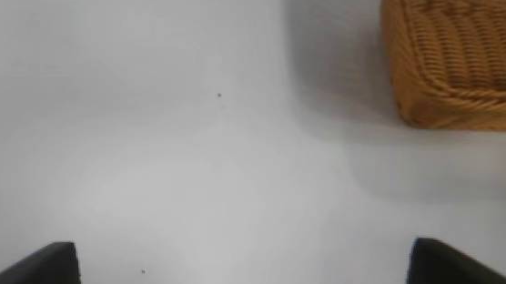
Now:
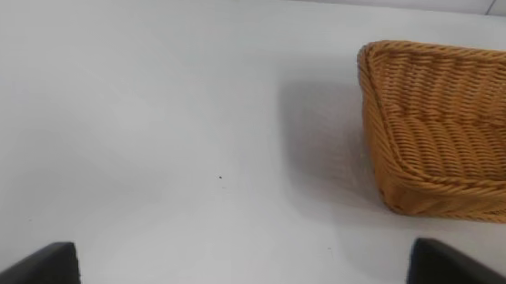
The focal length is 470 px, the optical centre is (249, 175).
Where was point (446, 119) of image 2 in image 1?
[475, 12]
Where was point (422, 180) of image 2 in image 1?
[448, 96]
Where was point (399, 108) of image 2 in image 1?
[422, 1]
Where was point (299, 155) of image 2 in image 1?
[307, 61]
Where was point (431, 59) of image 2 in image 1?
out of view
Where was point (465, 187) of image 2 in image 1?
[496, 101]
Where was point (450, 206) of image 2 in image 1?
[476, 121]
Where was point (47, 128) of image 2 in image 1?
[19, 39]
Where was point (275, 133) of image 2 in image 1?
[279, 36]
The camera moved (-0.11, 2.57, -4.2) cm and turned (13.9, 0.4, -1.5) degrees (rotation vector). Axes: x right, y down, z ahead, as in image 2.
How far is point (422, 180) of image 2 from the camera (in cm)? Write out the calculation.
Same point in image 1: (448, 96)
Lens distortion: small
Without the rotation = (448, 96) rotated by (-13.9, -0.4, 1.5) degrees = (443, 216)
Parallax in y = 216 − 180 = 36 px
Pixels from centre = 216 − 175 = 41 px
Depth = (focal length × move down − pixels from centre × move ahead) / parallax = (470 × 2.57 − 41 × (-4.2)) / 36 = (1207.9 − (-172.2)) / 36 = 1380.1 / 36 = 38.3 cm
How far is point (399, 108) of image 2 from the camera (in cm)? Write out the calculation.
Same point in image 1: (422, 1)
Lens distortion: small
Without the rotation = (422, 1) rotated by (-13.9, -0.4, 1.5) degrees = (412, 127)
Parallax in y = 127 − 108 = 19 px
Pixels from centre = 127 − 175 = -48 px
Depth = (focal length × move down − pixels from centre × move ahead) / parallax = (470 × 2.57 − (-48) × (-4.2)) / 19 = (1207.9 − 201.6) / 19 = 1006.3 / 19 = 53.0 cm
